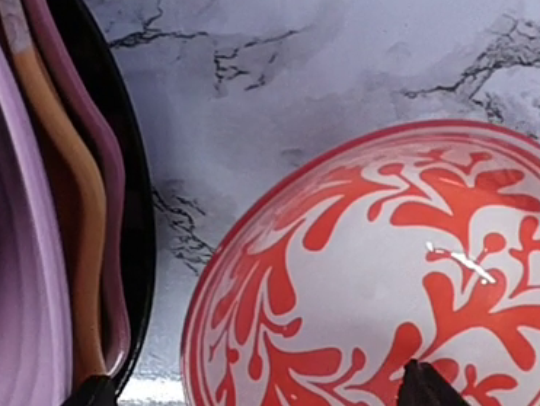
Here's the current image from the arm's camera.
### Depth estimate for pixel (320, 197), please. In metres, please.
~0.136 m

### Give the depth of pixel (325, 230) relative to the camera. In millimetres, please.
~145 mm

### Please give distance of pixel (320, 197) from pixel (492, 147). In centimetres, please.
~4.8 cm

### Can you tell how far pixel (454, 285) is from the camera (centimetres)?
~15.0 cm

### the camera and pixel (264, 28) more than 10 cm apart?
Yes

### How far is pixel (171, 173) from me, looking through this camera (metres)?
~0.158 m

